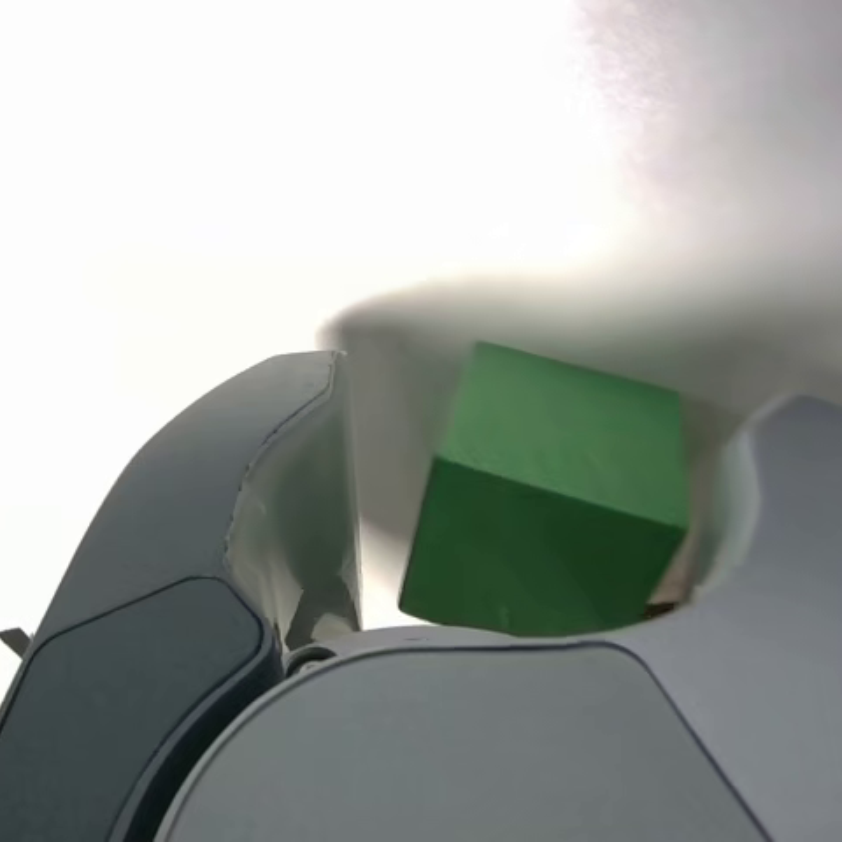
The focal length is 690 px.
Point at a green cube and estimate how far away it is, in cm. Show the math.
Position in the image: (553, 500)
Opposite edges: (428, 474), (684, 534)
Size in pixels = √((684 - 428)² + (534 - 474)²) = 263 px
Physical size ≈ 3.8 cm
Depth = focal length × physical size / size in pixels = 690 × 3.8 / 263 = 10.0 cm
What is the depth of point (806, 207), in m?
0.107
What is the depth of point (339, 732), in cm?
5.6
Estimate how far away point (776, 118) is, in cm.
10.2
